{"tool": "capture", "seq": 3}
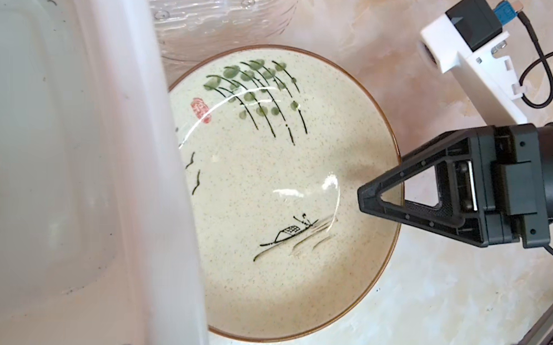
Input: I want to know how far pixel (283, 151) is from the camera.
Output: About 28.2 cm.
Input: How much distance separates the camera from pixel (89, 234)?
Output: About 25.1 cm.
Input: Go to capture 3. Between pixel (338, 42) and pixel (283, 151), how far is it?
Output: About 10.2 cm.
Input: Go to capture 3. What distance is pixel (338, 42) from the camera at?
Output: About 30.5 cm.
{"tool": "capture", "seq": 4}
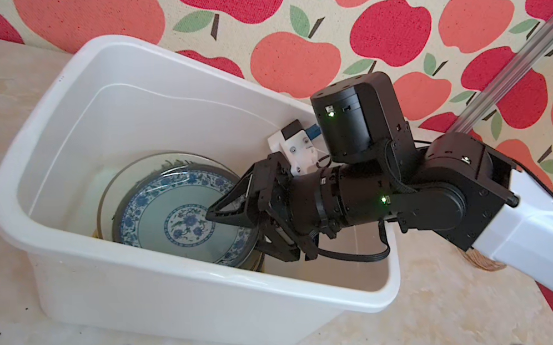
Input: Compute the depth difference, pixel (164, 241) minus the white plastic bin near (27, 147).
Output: About 14.4 cm.
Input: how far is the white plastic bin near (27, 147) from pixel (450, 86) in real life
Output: About 86.4 cm.
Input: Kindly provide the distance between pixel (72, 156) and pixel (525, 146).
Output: About 90.9 cm.
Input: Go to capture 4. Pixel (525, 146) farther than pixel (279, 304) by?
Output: About 48.6 cm.
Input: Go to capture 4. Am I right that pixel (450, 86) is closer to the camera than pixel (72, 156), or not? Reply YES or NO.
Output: NO.
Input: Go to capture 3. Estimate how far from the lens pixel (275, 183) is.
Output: About 28.4 cm.
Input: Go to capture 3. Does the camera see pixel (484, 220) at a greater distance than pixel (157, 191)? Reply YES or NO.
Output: YES.
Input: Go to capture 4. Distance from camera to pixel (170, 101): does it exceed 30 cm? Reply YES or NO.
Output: YES.
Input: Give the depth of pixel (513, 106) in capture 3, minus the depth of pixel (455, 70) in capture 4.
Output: -61.5 cm.
